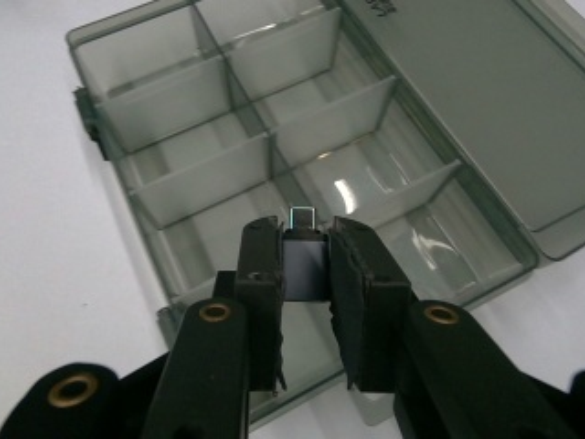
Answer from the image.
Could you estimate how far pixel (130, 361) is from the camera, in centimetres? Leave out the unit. 17.3
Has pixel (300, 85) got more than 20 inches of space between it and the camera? no
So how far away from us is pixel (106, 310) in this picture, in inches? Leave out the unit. 7.1
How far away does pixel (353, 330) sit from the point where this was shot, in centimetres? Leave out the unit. 7.2
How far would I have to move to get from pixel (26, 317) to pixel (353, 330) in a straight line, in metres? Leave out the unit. 0.175
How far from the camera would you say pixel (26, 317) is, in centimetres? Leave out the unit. 17.8
